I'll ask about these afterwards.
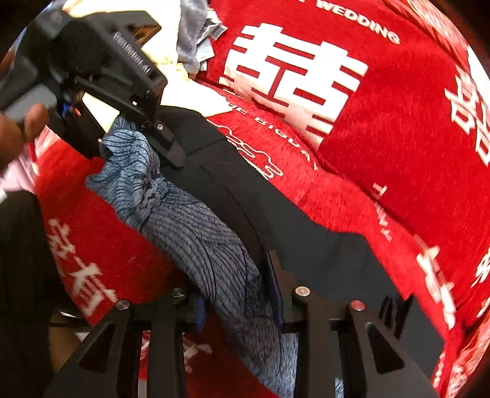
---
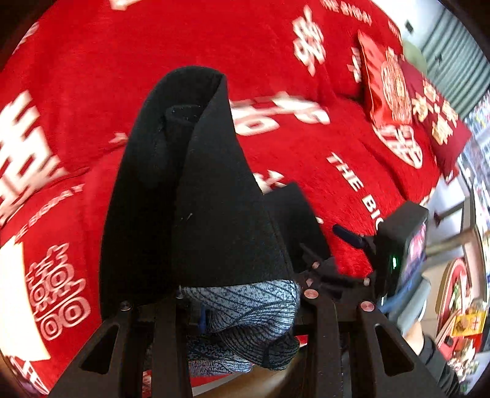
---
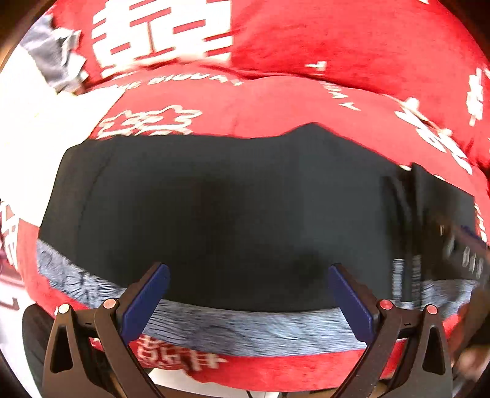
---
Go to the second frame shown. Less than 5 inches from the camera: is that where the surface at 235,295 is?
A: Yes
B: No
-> A
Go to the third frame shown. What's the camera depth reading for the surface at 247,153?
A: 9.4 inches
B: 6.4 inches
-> B
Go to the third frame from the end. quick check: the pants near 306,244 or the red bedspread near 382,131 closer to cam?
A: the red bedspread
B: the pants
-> B
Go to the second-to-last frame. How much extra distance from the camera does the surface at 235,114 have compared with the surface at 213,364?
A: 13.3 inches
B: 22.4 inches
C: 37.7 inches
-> A
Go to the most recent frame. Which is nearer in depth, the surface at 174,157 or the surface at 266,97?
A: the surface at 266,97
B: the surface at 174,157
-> B
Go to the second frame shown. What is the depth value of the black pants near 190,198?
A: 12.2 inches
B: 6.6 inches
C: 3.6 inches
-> C
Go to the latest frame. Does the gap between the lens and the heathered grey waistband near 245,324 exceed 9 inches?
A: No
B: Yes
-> A
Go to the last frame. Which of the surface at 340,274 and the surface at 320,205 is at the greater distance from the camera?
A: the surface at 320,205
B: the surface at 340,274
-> A
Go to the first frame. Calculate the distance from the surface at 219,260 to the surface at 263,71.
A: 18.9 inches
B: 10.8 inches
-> A
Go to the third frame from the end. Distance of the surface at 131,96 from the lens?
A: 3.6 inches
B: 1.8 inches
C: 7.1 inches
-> A
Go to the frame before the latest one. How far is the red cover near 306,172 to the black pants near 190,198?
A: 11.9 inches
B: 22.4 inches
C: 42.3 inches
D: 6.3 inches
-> A
